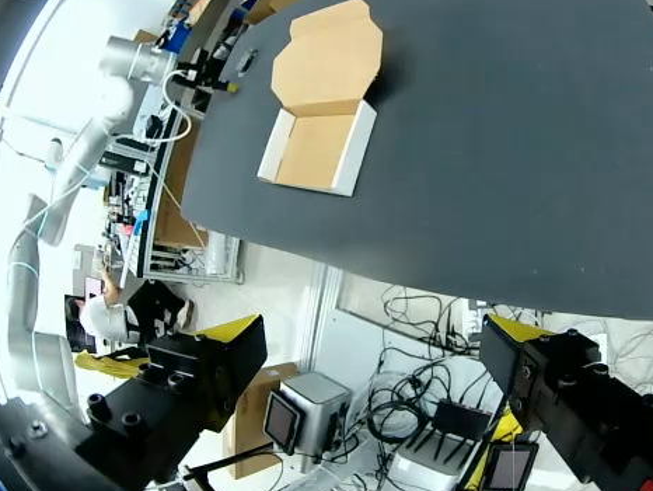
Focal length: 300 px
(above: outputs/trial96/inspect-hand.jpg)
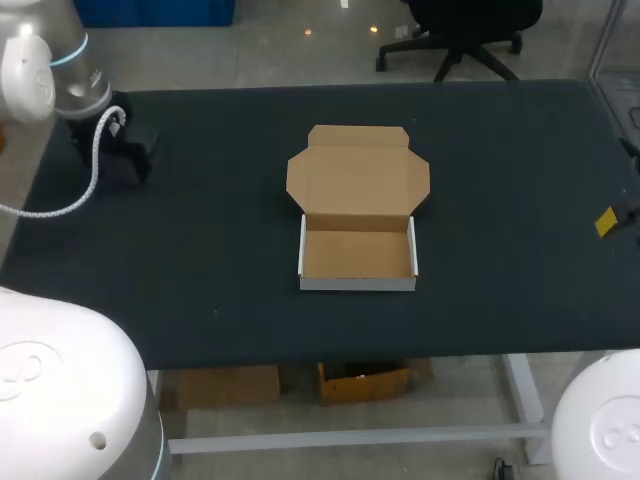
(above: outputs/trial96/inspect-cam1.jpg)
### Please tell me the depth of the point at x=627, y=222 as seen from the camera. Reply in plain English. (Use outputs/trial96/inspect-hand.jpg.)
187 mm, roughly.

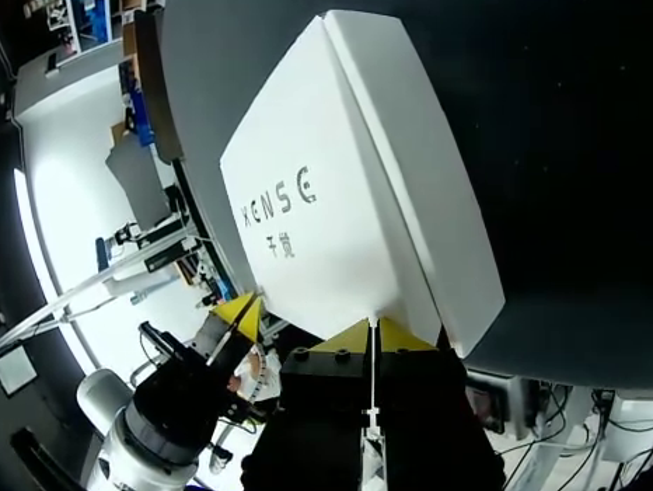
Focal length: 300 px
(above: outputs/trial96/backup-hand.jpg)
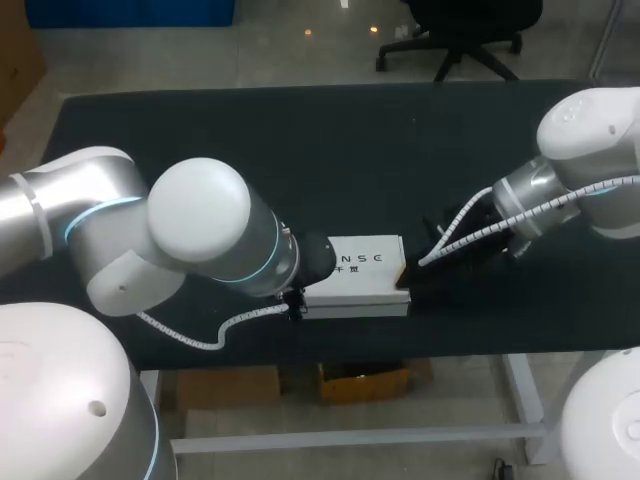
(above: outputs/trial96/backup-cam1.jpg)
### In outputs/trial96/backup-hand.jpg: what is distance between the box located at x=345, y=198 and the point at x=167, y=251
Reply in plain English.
About 1454 mm.

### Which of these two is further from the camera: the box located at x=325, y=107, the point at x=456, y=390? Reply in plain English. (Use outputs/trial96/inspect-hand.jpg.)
The point at x=456, y=390, it's more distant.

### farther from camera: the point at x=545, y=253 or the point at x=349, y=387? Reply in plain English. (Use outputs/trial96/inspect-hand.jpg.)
The point at x=349, y=387 is deeper.

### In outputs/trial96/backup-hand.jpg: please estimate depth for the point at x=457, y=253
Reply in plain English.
96 mm, roughly.

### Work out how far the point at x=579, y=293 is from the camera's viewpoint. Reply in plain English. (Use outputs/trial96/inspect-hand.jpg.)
Roughly 221 mm.

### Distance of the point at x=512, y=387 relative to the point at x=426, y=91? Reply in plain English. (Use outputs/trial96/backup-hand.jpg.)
About 978 mm.

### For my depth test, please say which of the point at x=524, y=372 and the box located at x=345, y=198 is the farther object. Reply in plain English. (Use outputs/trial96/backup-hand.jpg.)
the point at x=524, y=372

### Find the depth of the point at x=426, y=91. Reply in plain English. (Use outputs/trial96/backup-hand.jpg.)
Looks like 97 mm.

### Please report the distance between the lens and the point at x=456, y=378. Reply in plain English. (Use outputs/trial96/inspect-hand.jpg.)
Its depth is about 892 mm.

